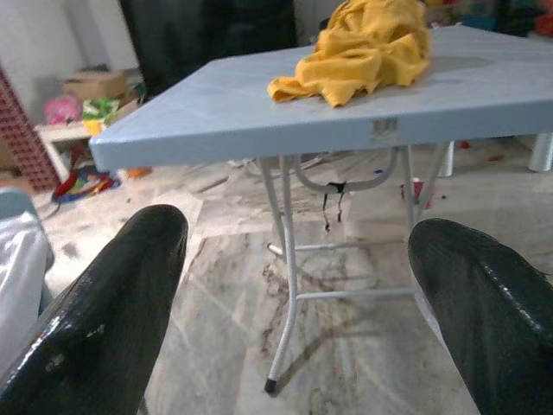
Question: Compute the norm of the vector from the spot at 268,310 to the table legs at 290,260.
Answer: approx 25.6 cm

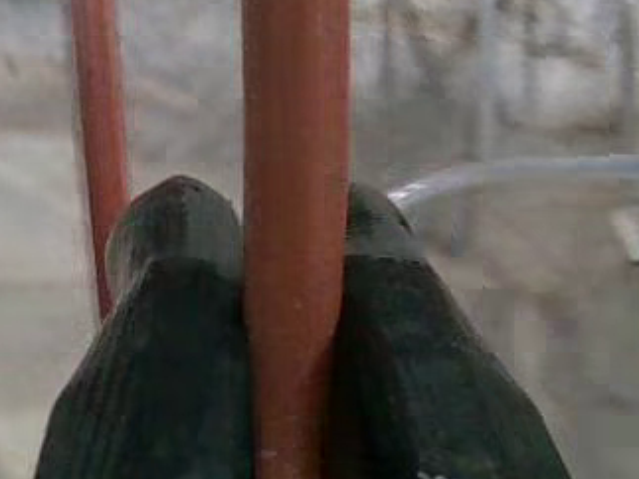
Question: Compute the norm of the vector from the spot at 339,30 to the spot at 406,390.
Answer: approx 2.8 cm

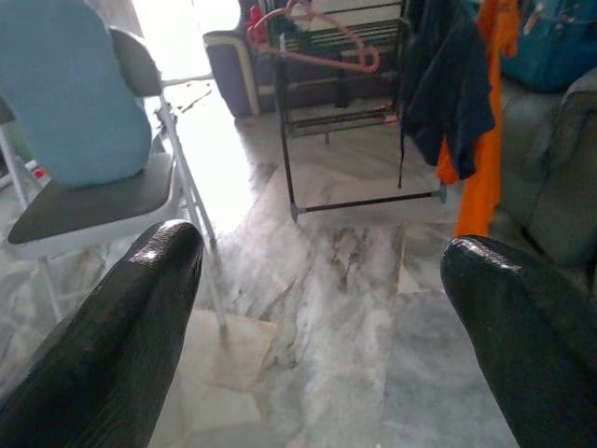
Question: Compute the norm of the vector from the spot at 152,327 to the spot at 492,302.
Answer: approx 6.8 cm

